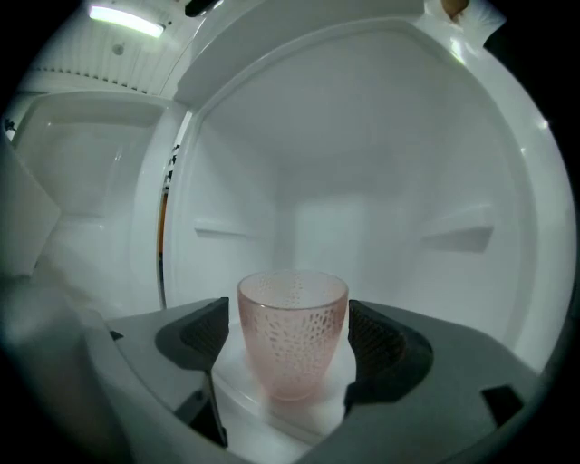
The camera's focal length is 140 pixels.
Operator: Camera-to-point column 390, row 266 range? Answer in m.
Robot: 0.149m.
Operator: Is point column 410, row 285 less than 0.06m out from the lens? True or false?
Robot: False.
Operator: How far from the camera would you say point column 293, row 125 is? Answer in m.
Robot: 0.159m.
